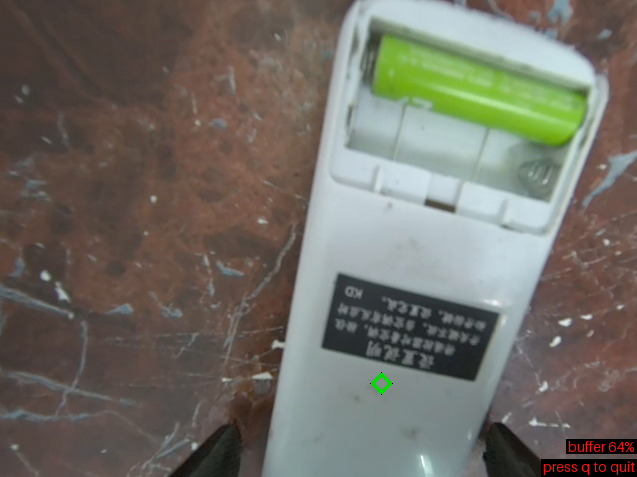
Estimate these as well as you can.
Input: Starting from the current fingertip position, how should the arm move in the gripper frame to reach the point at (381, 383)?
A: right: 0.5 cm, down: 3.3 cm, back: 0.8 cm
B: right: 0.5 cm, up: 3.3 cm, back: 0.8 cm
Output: B
